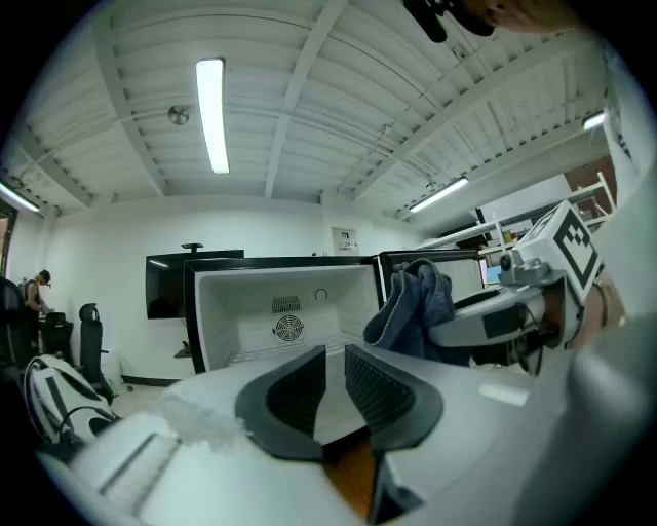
**Question:** What distance separates point (235, 312) from point (402, 178)? Give it in feet. Round it.
**Answer:** Approximately 10 ft.

**Question:** Which is further off, point (402, 178) or point (223, 271)?
**Answer:** Point (402, 178).

**Question:** Need to know if point (390, 247) is further from the camera than point (437, 261). Reply YES or NO.
**Answer:** YES.

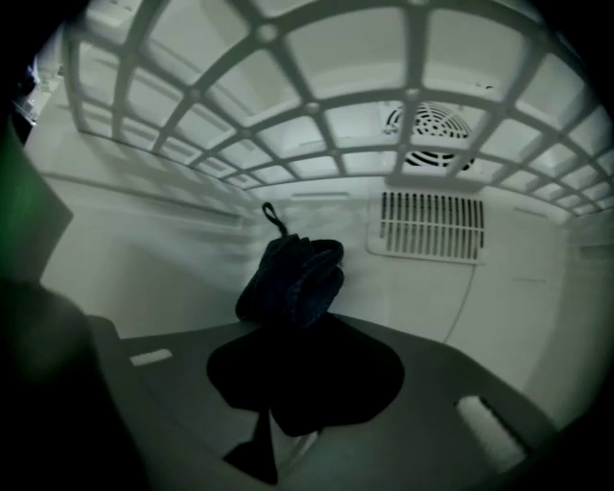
**Question:** Which is further off, point (351, 182) or point (421, 297)?
**Answer:** Point (351, 182).

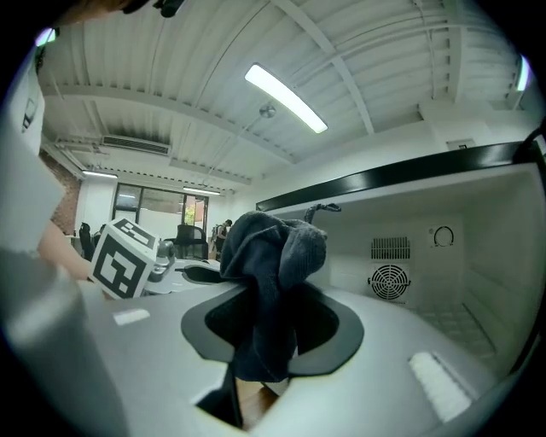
**Question:** Which is further off, point (283, 227) or point (166, 212)?
**Answer:** Point (166, 212).

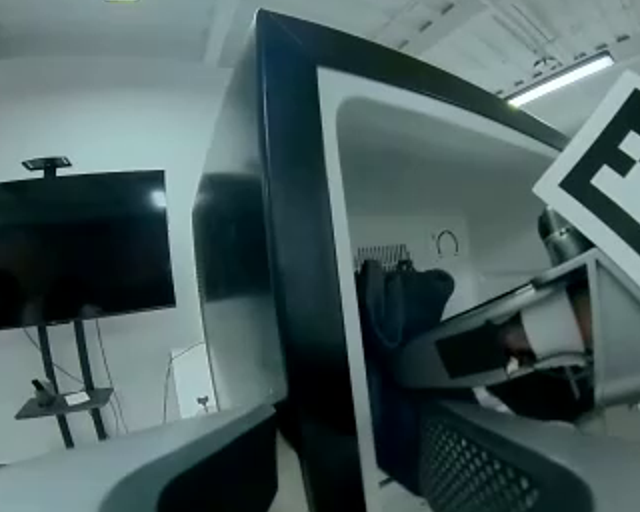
**Question:** Which is further off, point (425, 207) or point (147, 51)?
**Answer:** Point (147, 51).

